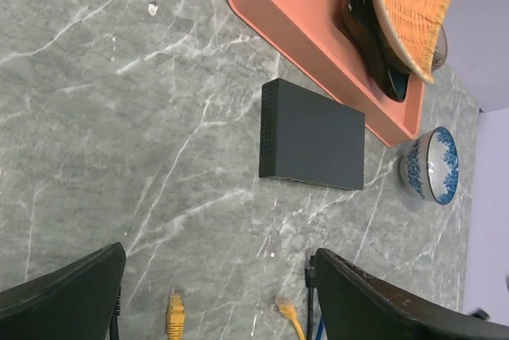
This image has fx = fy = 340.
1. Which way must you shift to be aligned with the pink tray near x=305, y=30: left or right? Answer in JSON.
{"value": "right"}
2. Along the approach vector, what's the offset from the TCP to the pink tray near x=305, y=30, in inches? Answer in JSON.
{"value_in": 11.3}
